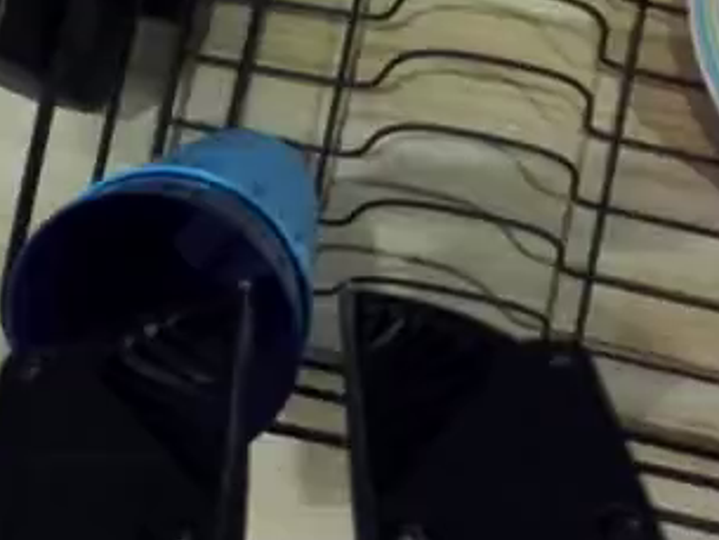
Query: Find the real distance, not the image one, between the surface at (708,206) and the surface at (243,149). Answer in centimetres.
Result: 19.8 cm
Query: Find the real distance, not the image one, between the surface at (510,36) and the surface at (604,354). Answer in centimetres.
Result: 13.3 cm
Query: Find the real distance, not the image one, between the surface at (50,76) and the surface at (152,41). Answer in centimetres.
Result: 9.5 cm
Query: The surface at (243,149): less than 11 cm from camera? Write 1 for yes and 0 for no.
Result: 0
